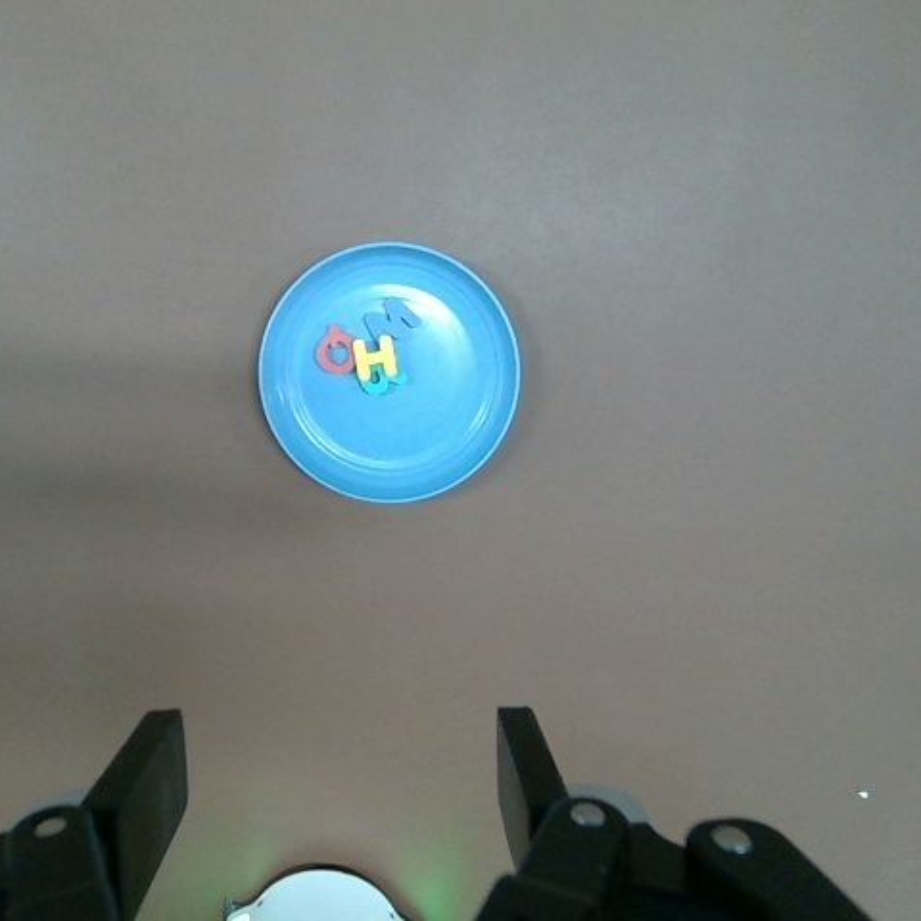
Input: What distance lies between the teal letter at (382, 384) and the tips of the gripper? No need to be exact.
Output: 43 centimeters.
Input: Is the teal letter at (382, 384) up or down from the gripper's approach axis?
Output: Up.
